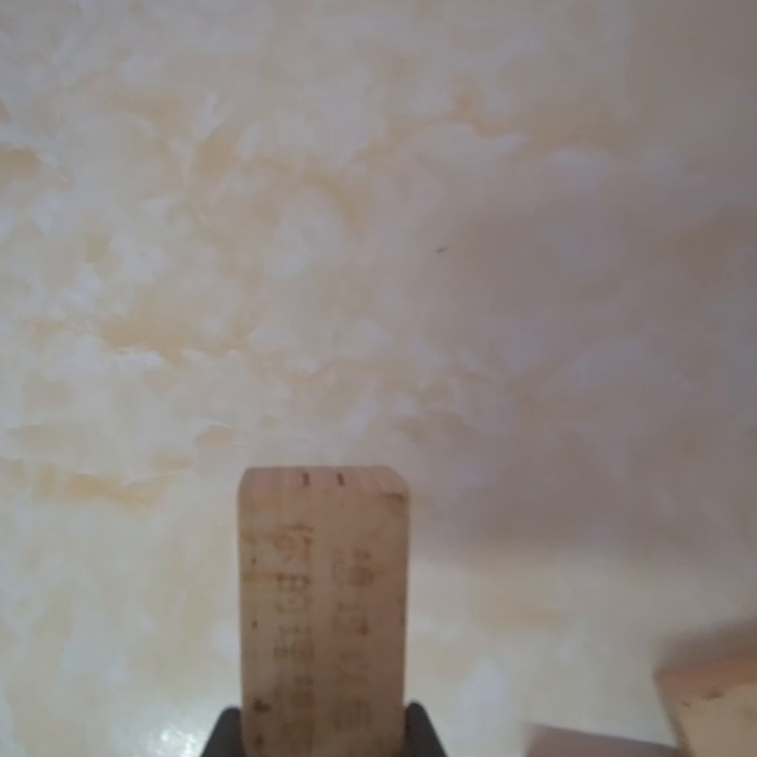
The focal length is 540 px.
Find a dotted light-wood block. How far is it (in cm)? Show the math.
Position in the image: (322, 521)
Edges: (243, 689), (402, 689)
Apparent size = 402 − 243 = 159 px
Physical size ≈ 2.3 cm
Distance from the camera = focal length × physical size / apparent size = 540 × 2.3 / 159 = 7.8 cm
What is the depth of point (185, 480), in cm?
18.3
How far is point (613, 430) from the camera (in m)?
0.15
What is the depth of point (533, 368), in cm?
15.8
